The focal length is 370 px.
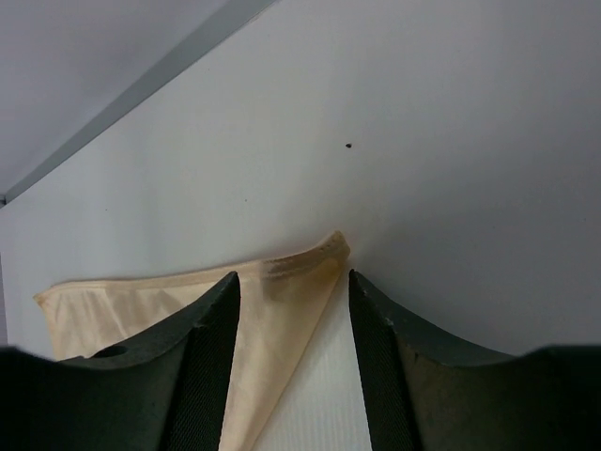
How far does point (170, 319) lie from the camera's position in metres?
0.096

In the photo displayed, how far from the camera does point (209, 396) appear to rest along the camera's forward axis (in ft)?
0.304

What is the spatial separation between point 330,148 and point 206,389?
4.17 inches

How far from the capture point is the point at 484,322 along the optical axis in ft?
0.390

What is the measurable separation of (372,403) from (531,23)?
0.119m

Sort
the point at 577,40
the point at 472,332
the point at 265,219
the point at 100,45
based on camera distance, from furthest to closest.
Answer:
the point at 100,45, the point at 265,219, the point at 472,332, the point at 577,40

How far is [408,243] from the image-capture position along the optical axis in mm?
135

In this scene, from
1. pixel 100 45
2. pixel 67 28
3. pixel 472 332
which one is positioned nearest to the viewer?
pixel 472 332

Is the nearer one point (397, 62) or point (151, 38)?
point (397, 62)

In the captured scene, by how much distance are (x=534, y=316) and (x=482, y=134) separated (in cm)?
5.8

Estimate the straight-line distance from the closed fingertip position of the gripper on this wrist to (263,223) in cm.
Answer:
4.8

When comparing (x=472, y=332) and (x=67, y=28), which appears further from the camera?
(x=67, y=28)

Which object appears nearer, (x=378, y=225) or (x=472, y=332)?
(x=472, y=332)

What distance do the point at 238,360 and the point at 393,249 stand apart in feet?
0.390

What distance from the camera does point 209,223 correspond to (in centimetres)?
22.0

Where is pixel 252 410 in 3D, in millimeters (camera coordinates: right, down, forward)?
(-26, 102, 203)

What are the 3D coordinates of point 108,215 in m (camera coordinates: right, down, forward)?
(-0.169, -0.010, 0.325)

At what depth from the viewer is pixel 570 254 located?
103 millimetres

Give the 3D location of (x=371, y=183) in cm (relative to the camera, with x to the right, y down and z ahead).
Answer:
(2.9, -1.7, 14.5)

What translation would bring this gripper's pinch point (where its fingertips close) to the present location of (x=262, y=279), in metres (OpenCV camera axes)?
(-0.016, 0.006, 0.037)

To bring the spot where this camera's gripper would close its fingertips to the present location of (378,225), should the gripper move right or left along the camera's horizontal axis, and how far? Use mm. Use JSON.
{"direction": "right", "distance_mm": 33}

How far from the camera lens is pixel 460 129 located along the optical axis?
12.1cm

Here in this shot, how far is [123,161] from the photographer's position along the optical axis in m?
0.298

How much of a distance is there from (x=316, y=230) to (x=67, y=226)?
36.3 cm

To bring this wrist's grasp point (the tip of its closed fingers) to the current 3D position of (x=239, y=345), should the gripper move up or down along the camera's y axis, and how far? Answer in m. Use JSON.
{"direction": "down", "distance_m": 0.046}

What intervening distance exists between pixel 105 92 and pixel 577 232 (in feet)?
1.117

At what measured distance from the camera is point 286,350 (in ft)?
0.592
